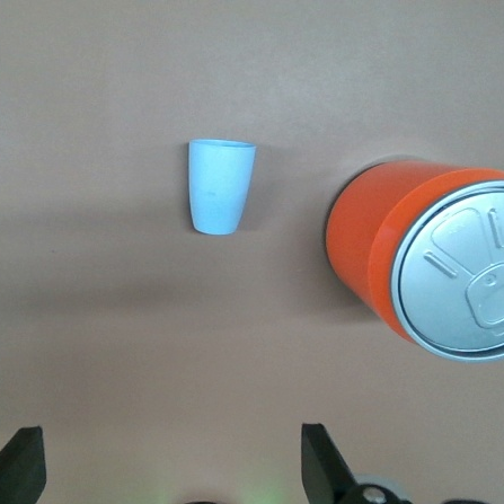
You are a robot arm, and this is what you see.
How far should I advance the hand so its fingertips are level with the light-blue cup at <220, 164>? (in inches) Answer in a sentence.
Projected onto the approach axis, the distance from the fingertips to the light-blue cup at <220, 164> comes to 13.6 in.
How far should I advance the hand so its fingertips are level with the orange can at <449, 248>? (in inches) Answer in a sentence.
Projected onto the approach axis, the distance from the fingertips to the orange can at <449, 248> comes to 8.2 in.
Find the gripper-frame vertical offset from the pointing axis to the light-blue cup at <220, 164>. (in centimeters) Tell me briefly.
Go 14.2 cm up.
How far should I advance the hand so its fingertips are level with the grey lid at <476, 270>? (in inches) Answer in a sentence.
Projected onto the approach axis, the distance from the fingertips to the grey lid at <476, 270> comes to 8.3 in.
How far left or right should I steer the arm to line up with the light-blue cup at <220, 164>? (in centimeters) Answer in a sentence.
The side offset from the fingertips to the light-blue cup at <220, 164> works out to 3.4 cm to the right.
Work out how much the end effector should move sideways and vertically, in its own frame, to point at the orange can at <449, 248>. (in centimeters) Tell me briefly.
It's 22.2 cm to the right and 5.6 cm up.
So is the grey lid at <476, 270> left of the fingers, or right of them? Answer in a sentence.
To grasp the grey lid at <476, 270>, the jaws have to slide right.
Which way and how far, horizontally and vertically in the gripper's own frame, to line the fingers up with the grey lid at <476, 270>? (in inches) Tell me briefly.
It's 9.7 in to the right and 1.5 in up.
